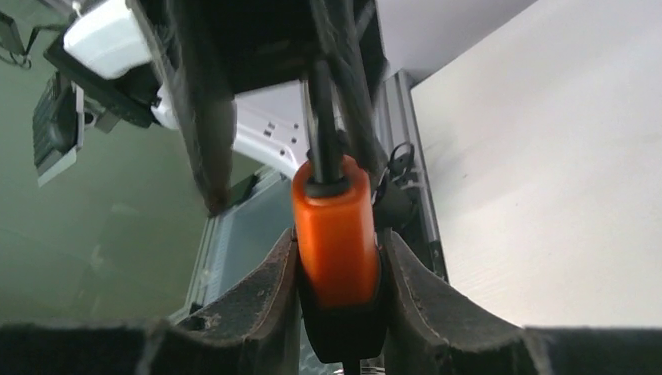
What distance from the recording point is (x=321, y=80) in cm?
10.3

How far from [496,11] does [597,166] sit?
0.366m

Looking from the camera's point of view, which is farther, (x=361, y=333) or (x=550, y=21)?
(x=550, y=21)

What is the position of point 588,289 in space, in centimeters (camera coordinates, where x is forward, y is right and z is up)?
(35.4, 21.9, -8.7)

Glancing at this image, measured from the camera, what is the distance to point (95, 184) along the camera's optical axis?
133.8 centimetres

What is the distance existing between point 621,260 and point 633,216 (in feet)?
0.136

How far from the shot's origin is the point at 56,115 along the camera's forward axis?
2.216ft

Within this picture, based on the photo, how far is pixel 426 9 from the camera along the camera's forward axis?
67.2 cm

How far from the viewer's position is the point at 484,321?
7.4 cm

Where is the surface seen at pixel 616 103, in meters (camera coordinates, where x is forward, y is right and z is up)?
(0.422, 0.290, 0.085)

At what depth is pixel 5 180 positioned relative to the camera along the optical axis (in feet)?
4.188

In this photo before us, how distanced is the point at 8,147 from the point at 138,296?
0.698 m

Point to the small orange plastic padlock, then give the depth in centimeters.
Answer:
[334,223], 10.4 centimeters

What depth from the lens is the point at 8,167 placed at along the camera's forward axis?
1.253 metres

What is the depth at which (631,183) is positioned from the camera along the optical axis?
0.373m

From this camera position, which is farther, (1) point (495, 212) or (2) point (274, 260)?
(1) point (495, 212)

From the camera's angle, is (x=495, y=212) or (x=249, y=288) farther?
(x=495, y=212)

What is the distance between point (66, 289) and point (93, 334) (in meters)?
1.857
